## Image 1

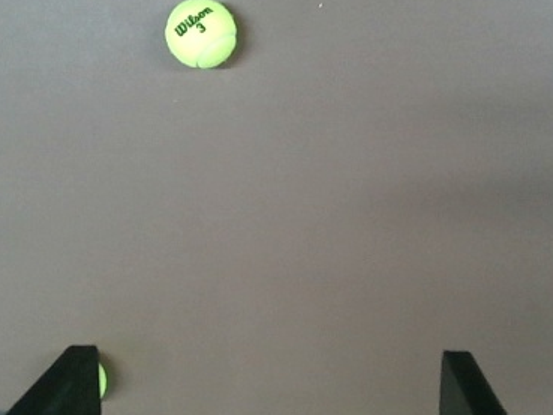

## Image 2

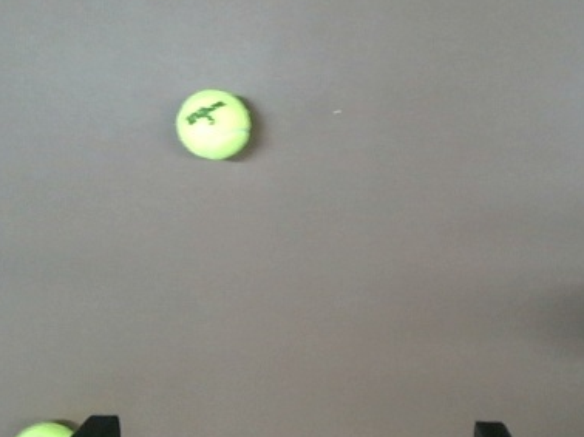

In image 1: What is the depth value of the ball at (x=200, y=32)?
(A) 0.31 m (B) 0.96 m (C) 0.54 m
(C)

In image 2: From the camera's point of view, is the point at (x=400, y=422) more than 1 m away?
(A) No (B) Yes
(A)

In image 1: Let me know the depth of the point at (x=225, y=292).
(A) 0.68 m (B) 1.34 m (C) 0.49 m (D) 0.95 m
(A)

